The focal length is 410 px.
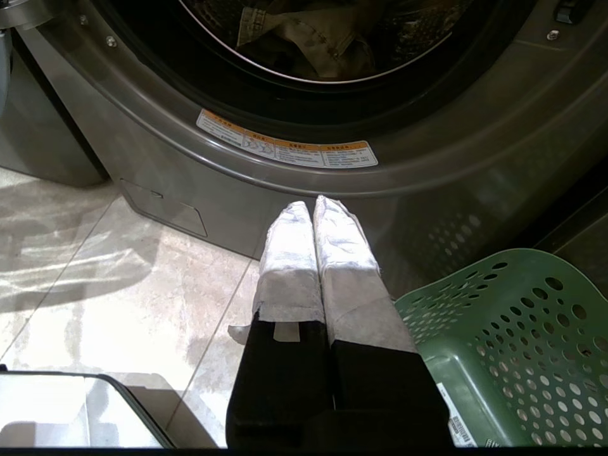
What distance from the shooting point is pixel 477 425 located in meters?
0.668

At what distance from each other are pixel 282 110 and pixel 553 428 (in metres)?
0.583

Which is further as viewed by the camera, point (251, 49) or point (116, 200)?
point (116, 200)

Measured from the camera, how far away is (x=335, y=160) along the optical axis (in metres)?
0.513

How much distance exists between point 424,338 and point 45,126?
0.768 metres

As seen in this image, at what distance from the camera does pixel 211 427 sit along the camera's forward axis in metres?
0.660

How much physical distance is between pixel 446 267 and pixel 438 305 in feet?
0.252

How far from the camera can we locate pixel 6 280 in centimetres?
77.2

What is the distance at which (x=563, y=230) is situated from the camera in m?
0.481

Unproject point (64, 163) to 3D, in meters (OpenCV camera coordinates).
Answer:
(-0.496, -0.133, 0.810)

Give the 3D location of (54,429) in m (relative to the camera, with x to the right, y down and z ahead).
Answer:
(-0.274, 0.221, 0.426)

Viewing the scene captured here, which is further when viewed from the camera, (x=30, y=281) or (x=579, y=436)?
(x=30, y=281)

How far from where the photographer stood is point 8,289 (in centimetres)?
76.3

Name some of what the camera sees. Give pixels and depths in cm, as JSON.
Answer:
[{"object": "laundry basket", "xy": [535, 342], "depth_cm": 58.2}]

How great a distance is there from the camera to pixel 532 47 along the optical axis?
33.7cm

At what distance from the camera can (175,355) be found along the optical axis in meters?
0.715

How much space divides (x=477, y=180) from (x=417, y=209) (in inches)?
3.47
